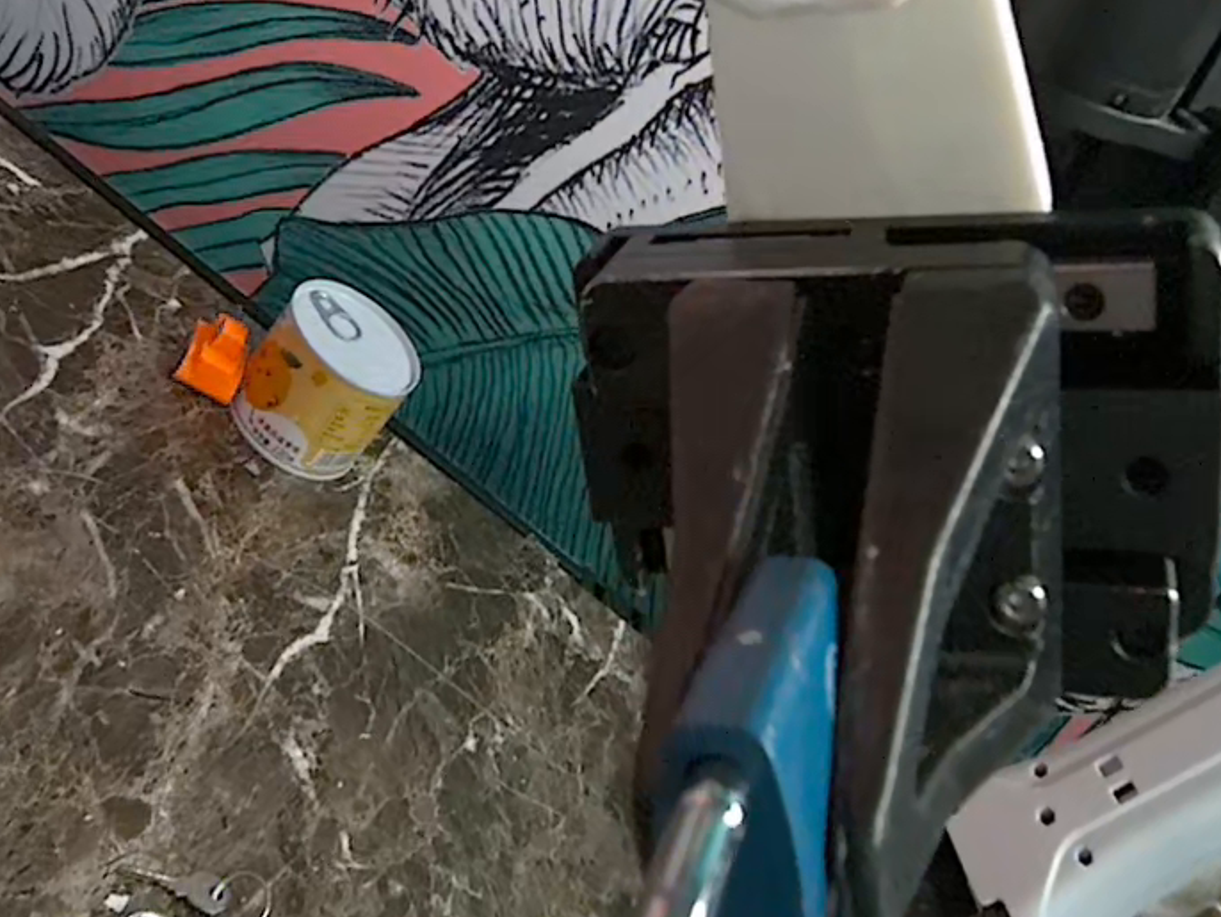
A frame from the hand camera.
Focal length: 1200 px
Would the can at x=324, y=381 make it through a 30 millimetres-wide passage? no
